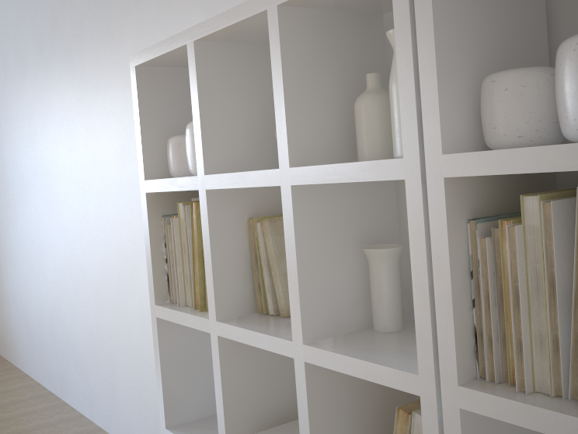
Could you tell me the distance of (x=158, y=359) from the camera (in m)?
2.26

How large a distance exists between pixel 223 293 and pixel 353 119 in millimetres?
618

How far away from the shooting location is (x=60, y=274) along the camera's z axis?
417cm

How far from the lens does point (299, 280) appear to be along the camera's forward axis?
1593 millimetres

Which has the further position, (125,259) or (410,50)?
(125,259)

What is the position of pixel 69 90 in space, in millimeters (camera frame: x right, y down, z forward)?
(-1208, -695, 3728)

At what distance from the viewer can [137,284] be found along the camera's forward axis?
3.23 m

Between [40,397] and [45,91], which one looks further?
[40,397]

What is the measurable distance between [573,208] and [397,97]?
42 cm

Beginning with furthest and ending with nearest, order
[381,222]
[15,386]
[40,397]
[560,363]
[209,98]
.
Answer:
1. [15,386]
2. [40,397]
3. [209,98]
4. [381,222]
5. [560,363]

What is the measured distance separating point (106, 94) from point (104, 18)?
1.18ft

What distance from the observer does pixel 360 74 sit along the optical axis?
1.70m

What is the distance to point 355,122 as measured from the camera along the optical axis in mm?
1598

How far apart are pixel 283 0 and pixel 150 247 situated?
1.01m

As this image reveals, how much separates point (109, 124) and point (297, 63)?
195 centimetres

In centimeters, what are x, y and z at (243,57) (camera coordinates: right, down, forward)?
(-13, -46, 197)

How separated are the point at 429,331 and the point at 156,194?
122cm

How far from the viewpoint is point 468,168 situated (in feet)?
3.83

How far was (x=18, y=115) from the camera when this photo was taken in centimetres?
460

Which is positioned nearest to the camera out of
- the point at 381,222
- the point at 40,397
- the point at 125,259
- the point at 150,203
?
the point at 381,222

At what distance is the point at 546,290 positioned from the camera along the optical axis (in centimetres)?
114

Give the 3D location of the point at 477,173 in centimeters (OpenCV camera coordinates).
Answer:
(31, -7, 115)

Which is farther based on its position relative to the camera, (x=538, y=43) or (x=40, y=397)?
(x=40, y=397)
